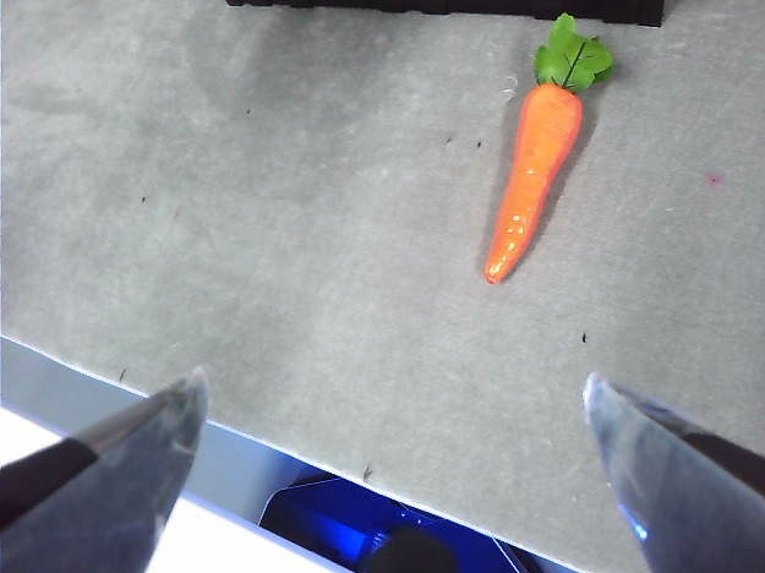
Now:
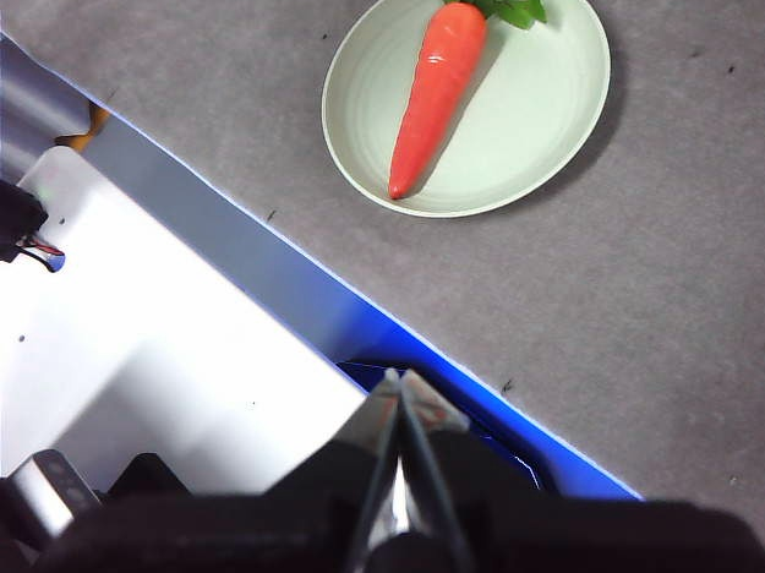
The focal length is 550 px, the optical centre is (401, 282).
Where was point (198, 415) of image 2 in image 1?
out of view
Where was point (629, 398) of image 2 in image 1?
[471, 449]
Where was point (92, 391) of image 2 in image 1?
out of view
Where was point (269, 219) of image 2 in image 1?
[122, 379]
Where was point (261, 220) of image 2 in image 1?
[114, 383]
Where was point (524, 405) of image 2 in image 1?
[386, 486]
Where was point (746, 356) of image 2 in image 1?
[553, 380]
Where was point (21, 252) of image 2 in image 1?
out of view
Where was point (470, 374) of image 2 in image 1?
[333, 471]
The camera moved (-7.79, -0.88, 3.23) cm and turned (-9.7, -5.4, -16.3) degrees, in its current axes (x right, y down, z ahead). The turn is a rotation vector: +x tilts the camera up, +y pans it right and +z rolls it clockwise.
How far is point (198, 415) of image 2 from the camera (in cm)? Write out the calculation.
Match in image 1: out of view, so can't triangulate
Estimated depth ~ 39.6 cm
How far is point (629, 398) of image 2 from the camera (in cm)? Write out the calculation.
Match in image 1: (471, 449)
Lens distortion: small
Without the rotation = (471, 449) rotated by (9.7, 5.4, 16.3) degrees = (484, 374)
Disparity in x = 484 - 629 = -145 px
Pixels from centre = 484 - 401 = 83 px
Depth = (focal length * move right - pixels from centre * move ahead) / disparity = (550 * (-7.79) - 83 * 3.23) / (-145) = (-4284.5 - 268.09) / (-145) = -4552.59 / (-145) = 31.4 cm
